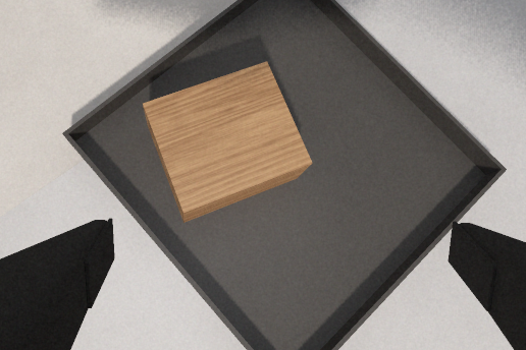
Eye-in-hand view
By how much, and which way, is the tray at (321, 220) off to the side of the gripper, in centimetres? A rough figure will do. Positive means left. -3
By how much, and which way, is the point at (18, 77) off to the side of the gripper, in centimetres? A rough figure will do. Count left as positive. +12
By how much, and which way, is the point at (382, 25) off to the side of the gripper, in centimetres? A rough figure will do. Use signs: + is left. -7
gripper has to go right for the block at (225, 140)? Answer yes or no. No
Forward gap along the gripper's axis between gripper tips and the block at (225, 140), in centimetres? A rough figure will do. 13
